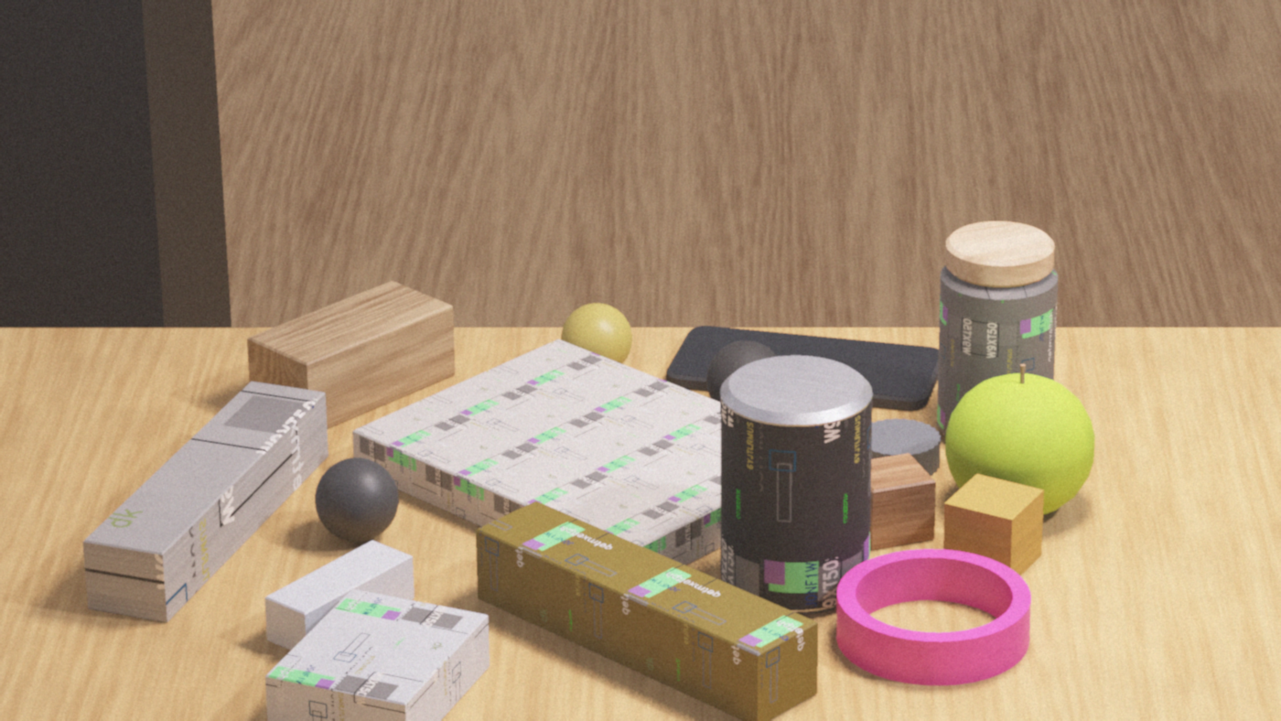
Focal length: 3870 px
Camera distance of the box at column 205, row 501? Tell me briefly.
Depth: 1.93 m.
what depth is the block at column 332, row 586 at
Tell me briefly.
Roughly 1.88 m.
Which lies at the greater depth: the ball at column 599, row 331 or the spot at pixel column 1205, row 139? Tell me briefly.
The spot at pixel column 1205, row 139 lies farther out.
